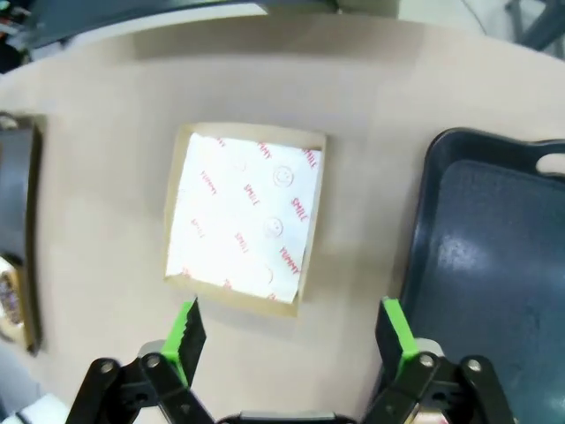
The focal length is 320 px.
How far into the scene is the empty box seen at (243, 213), counting from the camera? 28.3cm.
What is the distance between the empty box seen at (243, 213) and the surface at (529, 321), measured point to point? 27.8cm.
how far is it the surface at (199, 155) to the surface at (51, 397) 74.4cm.
Does the surface at (199, 155) sit beyond the 41cm mark from the camera? Return a boolean. False
